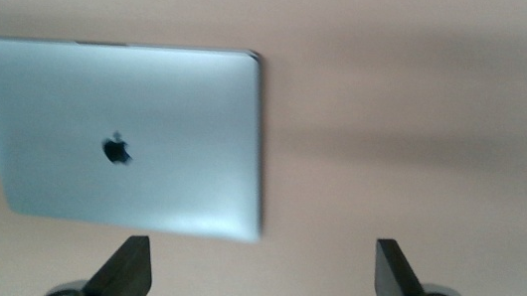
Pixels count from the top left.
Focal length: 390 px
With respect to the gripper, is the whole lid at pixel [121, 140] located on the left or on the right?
left
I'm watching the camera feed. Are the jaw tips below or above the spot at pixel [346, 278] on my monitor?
above
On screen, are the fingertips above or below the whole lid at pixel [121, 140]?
below
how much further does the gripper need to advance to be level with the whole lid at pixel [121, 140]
23.6 cm
